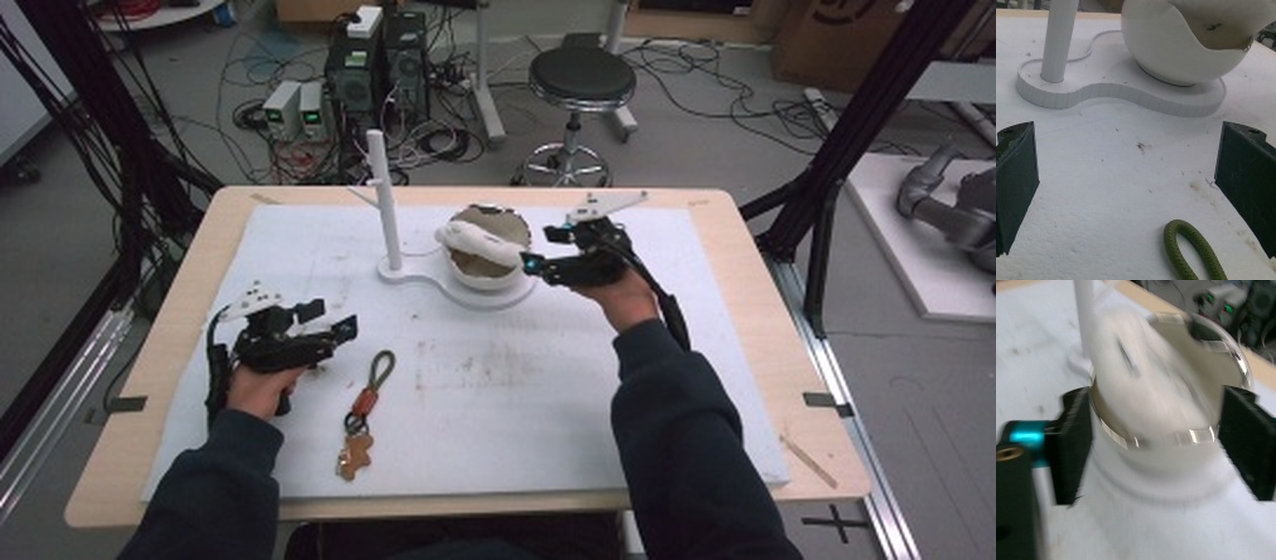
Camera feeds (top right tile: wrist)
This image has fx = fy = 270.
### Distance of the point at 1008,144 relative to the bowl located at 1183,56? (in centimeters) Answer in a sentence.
Going straight from the bowl located at 1183,56 to the point at 1008,144 covers 20.6 cm.

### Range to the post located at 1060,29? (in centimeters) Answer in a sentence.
Relative to the camera, the post located at 1060,29 sits at a depth of 20.2 cm.

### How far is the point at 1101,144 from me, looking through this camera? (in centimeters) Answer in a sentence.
Measured from the camera, the point at 1101,144 is 21.1 cm away.

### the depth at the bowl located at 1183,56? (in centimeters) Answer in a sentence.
The estimated depth of the bowl located at 1183,56 from the camera is 25.2 cm.

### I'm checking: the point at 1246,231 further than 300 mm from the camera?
No.

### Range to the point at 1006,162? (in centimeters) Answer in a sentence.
Seen from the camera, the point at 1006,162 lies at a depth of 7.3 cm.

